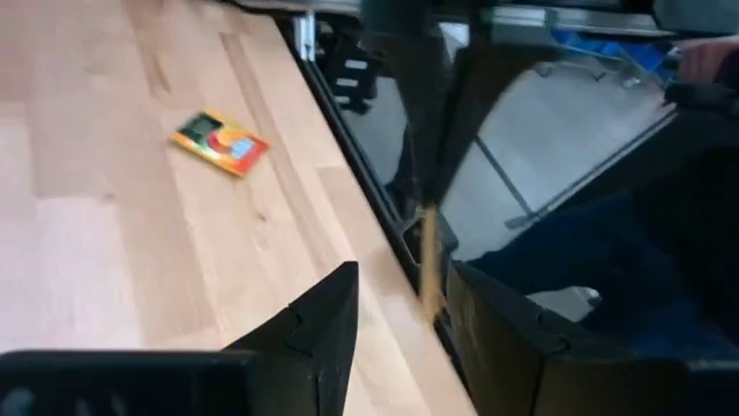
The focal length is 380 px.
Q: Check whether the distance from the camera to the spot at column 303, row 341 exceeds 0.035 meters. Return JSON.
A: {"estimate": true}
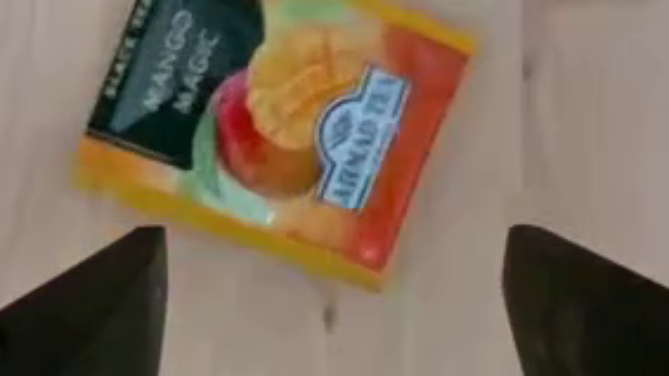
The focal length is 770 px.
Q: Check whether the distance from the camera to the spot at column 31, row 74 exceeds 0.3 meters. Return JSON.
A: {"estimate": false}
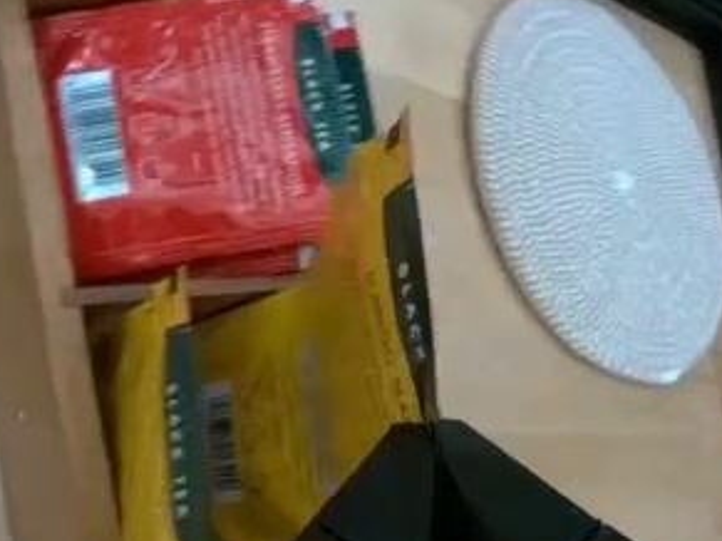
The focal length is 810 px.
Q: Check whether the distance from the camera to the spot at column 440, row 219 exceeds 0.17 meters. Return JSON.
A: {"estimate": true}
